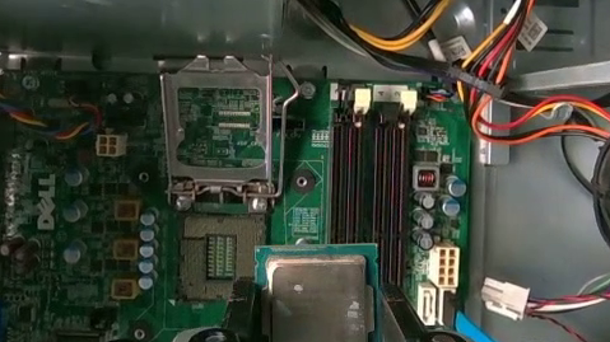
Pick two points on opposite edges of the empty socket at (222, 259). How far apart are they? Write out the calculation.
True span ~ 4.0 cm
Endpoints: (222, 215), (222, 299)
Span in pixels = 299 - 215 = 84 px
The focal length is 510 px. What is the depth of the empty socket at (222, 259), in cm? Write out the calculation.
Distance from the camera = focal length * true span / span in pixels = 510 * 4.0 / 84 = 24.3 cm
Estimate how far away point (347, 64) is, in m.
0.250
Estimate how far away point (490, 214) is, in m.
0.254
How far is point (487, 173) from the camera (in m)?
0.254
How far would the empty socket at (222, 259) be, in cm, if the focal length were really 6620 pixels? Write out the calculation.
Distance from the camera = focal length * true span / span in pixels = 6620 * 4.0 / 84 = 315.2 cm
